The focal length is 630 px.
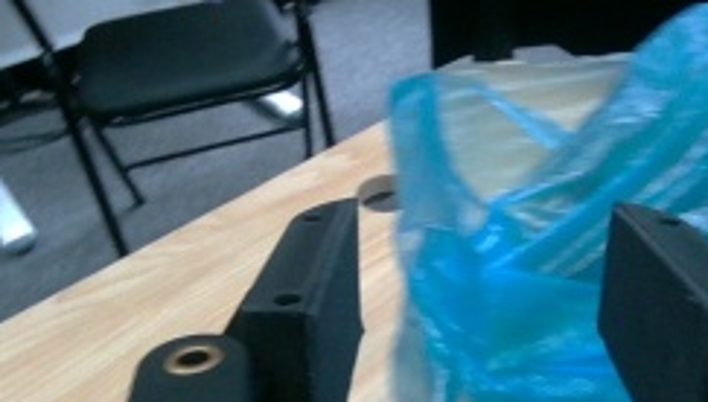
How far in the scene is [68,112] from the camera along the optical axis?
3.596ft

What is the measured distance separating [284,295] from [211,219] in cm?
43.4

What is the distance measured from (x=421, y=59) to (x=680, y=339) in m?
2.038

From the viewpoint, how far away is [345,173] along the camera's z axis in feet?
1.748

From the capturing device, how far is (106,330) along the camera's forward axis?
421 millimetres

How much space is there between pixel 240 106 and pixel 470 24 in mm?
716

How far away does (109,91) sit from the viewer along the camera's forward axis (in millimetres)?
1084

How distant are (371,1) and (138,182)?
4.065ft

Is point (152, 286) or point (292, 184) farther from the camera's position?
point (292, 184)

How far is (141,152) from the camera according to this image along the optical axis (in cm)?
172.2

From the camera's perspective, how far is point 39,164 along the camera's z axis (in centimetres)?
177.7

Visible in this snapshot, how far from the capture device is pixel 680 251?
0.081 meters

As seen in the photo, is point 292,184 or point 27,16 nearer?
point 292,184

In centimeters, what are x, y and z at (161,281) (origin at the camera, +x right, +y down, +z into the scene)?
(-13.1, 5.6, 45.2)

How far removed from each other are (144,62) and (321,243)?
3.759 ft

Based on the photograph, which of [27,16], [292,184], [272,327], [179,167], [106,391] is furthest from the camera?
[179,167]

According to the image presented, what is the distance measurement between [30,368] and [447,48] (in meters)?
1.334

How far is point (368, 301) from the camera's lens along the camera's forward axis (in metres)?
0.413

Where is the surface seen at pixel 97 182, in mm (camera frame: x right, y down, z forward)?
(-434, -31, 1142)

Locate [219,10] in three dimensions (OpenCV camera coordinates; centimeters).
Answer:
(-26.0, -37.8, 131.4)

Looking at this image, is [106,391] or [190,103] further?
[190,103]

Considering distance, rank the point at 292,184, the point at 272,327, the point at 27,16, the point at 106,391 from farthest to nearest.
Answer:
the point at 27,16 > the point at 292,184 > the point at 106,391 > the point at 272,327

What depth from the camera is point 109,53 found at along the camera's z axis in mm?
1196
